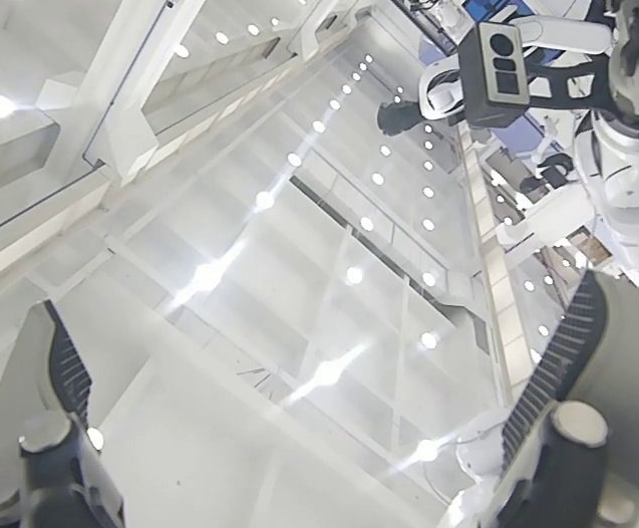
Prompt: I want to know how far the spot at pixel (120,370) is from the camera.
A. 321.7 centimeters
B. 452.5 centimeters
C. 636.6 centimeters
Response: B. 452.5 centimeters

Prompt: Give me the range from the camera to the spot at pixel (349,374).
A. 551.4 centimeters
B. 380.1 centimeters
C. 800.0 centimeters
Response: A. 551.4 centimeters

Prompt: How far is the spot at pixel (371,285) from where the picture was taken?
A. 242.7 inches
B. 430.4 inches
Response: A. 242.7 inches

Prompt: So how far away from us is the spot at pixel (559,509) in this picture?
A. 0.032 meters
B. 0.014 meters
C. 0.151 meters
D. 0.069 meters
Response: D. 0.069 meters

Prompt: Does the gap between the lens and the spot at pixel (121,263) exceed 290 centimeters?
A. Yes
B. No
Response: A. Yes

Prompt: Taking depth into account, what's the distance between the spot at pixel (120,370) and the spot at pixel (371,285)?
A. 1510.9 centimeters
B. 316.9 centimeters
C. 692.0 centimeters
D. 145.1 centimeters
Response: B. 316.9 centimeters

